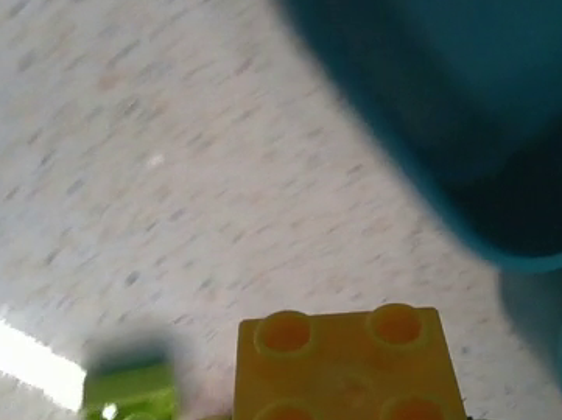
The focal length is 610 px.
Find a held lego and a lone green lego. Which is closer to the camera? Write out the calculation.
Held lego: pixel (346, 406), depth ≈ 7.5 cm
Lone green lego: pixel (128, 409), depth ≈ 21.4 cm
Depths: 7.5 < 21.4
Closer to the camera: held lego
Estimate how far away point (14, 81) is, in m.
0.185
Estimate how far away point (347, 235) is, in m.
0.245
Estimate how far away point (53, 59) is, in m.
0.187
